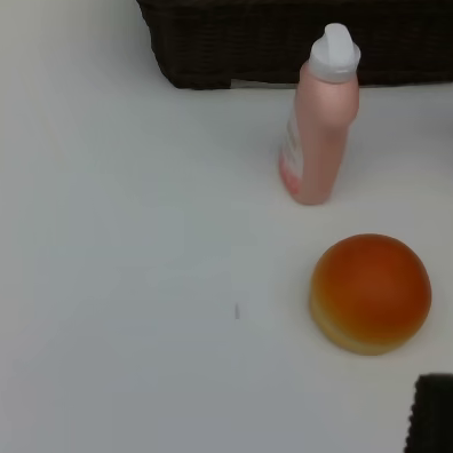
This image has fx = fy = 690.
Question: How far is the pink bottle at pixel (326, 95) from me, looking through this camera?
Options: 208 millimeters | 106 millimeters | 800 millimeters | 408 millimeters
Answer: 408 millimeters

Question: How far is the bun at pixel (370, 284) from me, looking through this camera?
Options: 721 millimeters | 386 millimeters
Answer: 386 millimeters

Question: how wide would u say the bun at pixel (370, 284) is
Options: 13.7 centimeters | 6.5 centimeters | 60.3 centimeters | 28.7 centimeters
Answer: 6.5 centimeters

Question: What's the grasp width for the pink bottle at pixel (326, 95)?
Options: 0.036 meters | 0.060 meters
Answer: 0.036 meters

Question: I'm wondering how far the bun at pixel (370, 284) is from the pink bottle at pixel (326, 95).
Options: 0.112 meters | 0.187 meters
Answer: 0.112 meters

